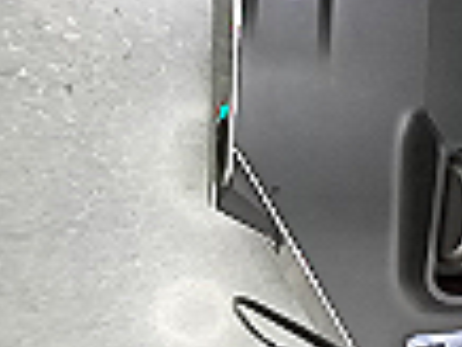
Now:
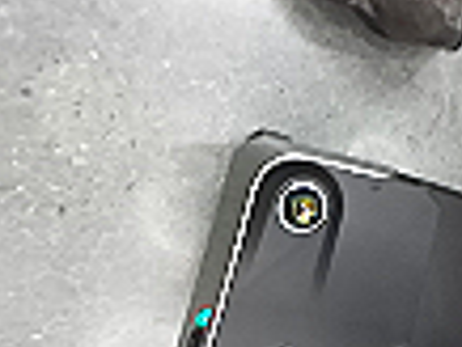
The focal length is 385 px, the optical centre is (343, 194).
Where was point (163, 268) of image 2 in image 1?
[180, 135]
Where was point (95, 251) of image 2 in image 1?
[111, 125]
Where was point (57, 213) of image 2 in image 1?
[65, 92]
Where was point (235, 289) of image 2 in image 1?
[244, 60]
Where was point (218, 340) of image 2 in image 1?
[240, 111]
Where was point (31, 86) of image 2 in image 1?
out of view
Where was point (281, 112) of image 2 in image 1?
out of view
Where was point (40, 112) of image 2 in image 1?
out of view
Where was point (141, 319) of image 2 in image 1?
[173, 188]
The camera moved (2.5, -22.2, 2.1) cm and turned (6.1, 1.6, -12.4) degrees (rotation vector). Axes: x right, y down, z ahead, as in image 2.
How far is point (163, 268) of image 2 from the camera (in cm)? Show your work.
Same point in image 1: (180, 135)
Lens distortion: small
With the camera's turn undone = (180, 135) rotated by (-6.1, -1.6, 12.4) degrees = (182, 141)
Parallax in y = 141 - 268 = -127 px
Pixels from centre = 141 - 194 = -53 px
Depth = (focal length × move down - pixels from centre × move ahead) / parallax = (385 × (-22.2) - (-53) × 2.1) / (-127) = (-8547 - (-111.3)) / (-127) = -8435.7 / (-127) = 66.4 cm
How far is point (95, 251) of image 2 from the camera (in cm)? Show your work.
Same point in image 1: (111, 125)
Lens distortion: small
With the camera's turn undone = (111, 125) rotated by (-6.1, -1.6, 12.4) degrees = (117, 117)
Parallax in y = 117 - 251 = -134 px
Pixels from centre = 117 - 194 = -77 px
Depth = (focal length × move down - pixels from centre × move ahead) / parallax = (385 × (-22.2) - (-77) × 2.1) / (-134) = (-8547 - (-161.7)) / (-134) = -8385.3 / (-134) = 62.6 cm
